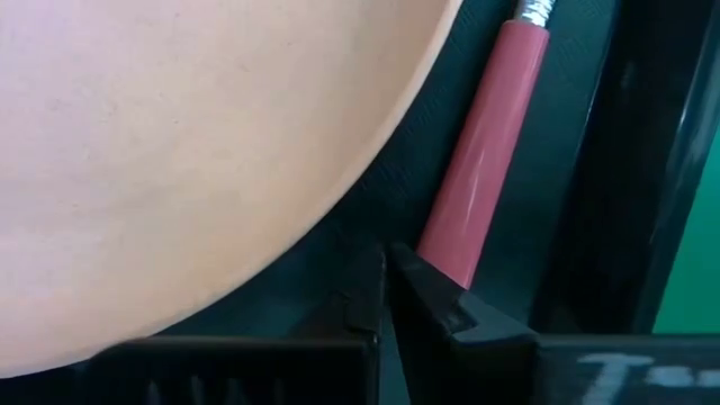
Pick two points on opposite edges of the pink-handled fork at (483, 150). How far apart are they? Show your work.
True size ≈ 1.5 cm
Endpoints: (457, 142), (511, 160)
Size in pixels = √((511 − 457)² + (160 − 142)²) = 57 px
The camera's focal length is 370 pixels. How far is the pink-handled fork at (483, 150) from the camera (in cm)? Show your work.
Depth = focal length × true size / size in pixels = 370 × 1.5 / 57 = 9.7 cm
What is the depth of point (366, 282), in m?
0.078
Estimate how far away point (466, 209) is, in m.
0.099
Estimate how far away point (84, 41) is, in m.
0.110
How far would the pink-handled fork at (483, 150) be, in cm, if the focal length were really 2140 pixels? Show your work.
Depth = focal length × true size / size in pixels = 2140 × 1.5 / 57 = 56.3 cm
